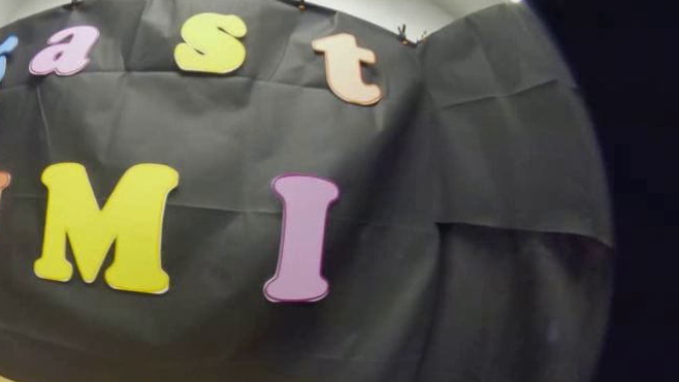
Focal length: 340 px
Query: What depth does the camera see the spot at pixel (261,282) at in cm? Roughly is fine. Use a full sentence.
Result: The z-distance from the camera to the spot at pixel (261,282) is 71 cm.
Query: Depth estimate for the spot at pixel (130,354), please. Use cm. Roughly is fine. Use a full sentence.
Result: The depth of the spot at pixel (130,354) is 56 cm.
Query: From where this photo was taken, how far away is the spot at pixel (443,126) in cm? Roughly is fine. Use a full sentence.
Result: From where the picture was taken, the spot at pixel (443,126) is about 106 cm away.
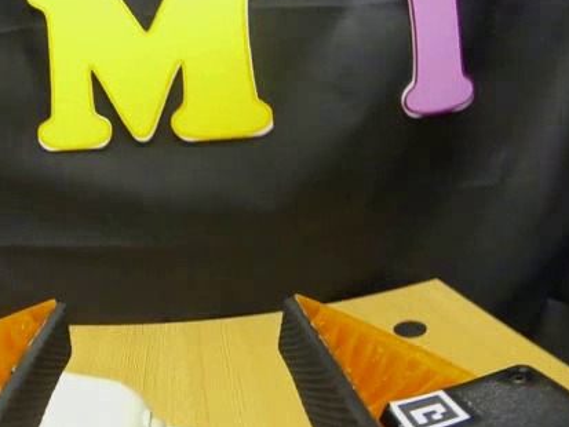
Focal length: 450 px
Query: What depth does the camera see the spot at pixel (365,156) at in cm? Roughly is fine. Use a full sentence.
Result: The z-distance from the camera to the spot at pixel (365,156) is 64 cm.
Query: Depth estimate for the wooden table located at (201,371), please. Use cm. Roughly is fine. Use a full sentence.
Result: The depth of the wooden table located at (201,371) is 55 cm.
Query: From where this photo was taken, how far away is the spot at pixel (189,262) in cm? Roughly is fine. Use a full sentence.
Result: From where the picture was taken, the spot at pixel (189,262) is about 64 cm away.
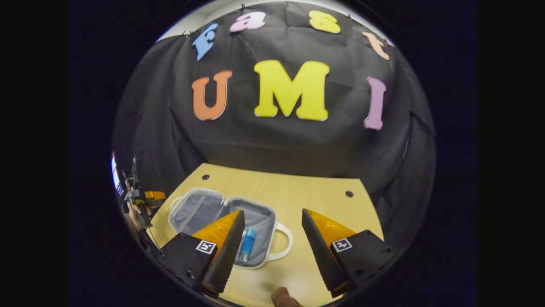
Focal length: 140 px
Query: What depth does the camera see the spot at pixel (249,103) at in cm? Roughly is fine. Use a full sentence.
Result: The z-distance from the camera to the spot at pixel (249,103) is 62 cm.
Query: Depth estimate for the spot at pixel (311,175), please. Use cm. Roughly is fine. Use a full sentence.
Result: The depth of the spot at pixel (311,175) is 78 cm.
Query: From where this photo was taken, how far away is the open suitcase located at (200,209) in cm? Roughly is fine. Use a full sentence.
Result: From where the picture was taken, the open suitcase located at (200,209) is about 50 cm away.
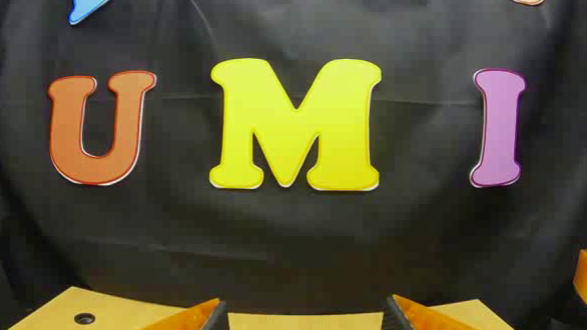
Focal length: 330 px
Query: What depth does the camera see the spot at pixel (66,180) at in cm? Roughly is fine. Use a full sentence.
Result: The z-distance from the camera to the spot at pixel (66,180) is 60 cm.
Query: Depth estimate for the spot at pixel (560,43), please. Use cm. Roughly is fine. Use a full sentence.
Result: The depth of the spot at pixel (560,43) is 55 cm.
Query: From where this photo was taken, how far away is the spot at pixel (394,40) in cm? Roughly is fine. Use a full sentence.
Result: From where the picture was taken, the spot at pixel (394,40) is about 58 cm away.
